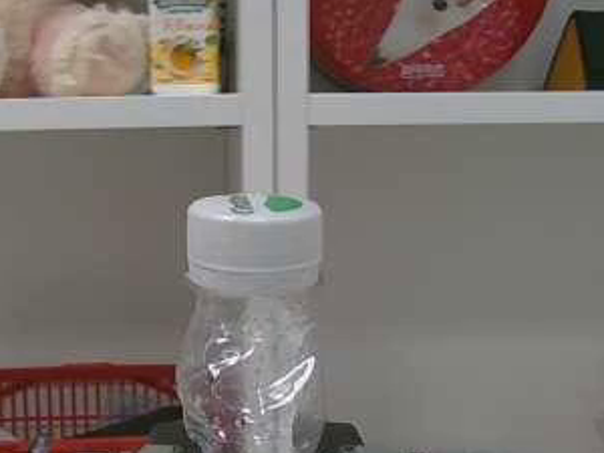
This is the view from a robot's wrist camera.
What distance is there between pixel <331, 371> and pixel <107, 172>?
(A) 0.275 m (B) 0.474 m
A
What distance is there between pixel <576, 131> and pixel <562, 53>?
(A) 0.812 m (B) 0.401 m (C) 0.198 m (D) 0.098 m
D
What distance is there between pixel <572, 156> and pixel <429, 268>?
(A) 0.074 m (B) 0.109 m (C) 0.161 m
C
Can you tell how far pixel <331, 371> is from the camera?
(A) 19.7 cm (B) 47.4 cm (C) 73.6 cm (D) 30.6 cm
C
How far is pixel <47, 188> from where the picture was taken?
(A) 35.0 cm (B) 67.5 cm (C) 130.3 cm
B
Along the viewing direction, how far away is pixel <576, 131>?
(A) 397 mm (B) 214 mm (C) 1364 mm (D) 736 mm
D
